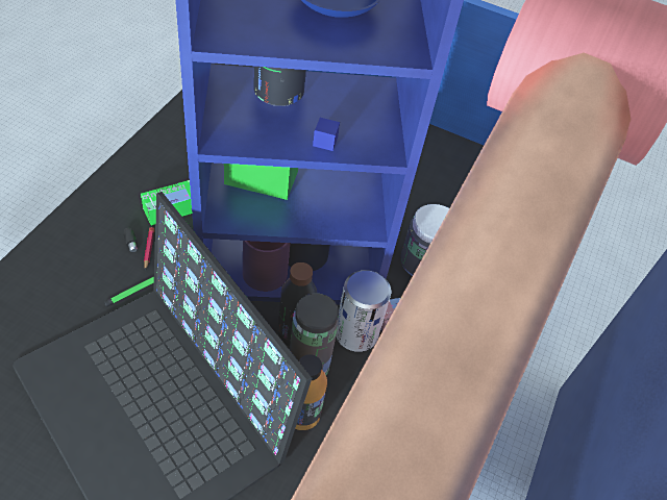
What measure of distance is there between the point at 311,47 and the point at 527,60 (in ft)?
1.155

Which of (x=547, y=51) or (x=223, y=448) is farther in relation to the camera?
(x=223, y=448)

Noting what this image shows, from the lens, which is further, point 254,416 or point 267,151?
point 254,416

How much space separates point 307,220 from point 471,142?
51.5 cm

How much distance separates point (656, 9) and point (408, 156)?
43.8 cm

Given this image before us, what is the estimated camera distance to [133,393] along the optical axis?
0.946 metres

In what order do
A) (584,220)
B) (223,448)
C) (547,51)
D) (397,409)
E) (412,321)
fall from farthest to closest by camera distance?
1. (223,448)
2. (547,51)
3. (584,220)
4. (412,321)
5. (397,409)

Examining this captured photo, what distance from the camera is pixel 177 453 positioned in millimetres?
900

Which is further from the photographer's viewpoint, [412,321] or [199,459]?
[199,459]

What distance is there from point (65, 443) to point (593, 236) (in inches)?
67.64

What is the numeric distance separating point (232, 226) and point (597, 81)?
620mm

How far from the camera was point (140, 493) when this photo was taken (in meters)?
0.865

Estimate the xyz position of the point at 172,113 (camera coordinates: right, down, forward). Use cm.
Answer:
(-30.4, -25.9, 132.1)

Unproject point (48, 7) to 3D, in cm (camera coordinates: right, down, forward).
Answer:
(-105.2, -89.4, 257.7)

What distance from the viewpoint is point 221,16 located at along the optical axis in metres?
0.764

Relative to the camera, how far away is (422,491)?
31.5cm

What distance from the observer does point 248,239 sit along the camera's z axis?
95.8cm

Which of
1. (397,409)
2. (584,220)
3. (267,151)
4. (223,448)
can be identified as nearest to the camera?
(397,409)

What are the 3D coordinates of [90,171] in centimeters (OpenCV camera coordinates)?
(-73.0, -23.6, 209.4)

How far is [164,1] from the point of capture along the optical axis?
2679mm

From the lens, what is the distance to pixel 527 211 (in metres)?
0.377

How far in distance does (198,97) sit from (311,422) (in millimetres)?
446

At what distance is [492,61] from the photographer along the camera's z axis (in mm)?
1227
